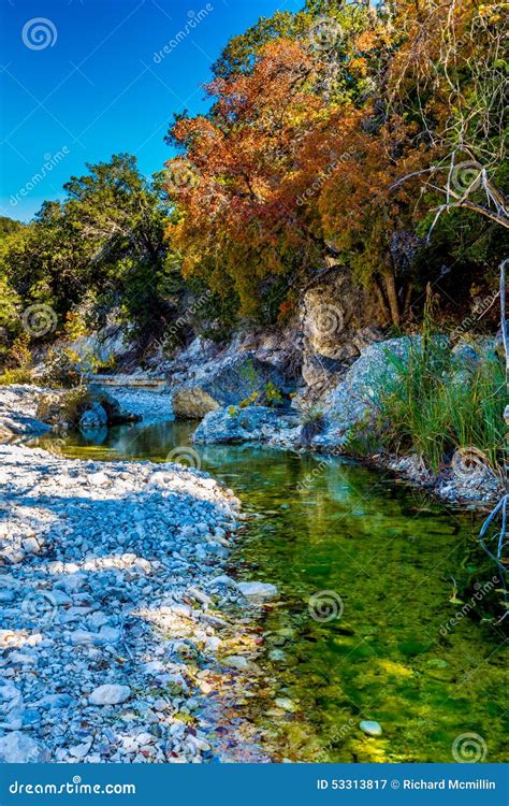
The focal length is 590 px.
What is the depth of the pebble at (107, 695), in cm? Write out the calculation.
Endpoints: (90, 694), (130, 694)
Actual size: about 19.0 cm
Apparent size = 130 - 90 = 40 px
Depth = focal length * actual size / apparent size = 590 * 19.0 / 40 = 280.2 cm
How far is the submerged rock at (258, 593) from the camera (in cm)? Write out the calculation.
Endpoints: (239, 590), (278, 590)
Actual size: about 28.4 cm
Apparent size = 278 - 239 = 39 px
Depth = focal length * actual size / apparent size = 590 * 28.4 / 39 = 429.6 cm
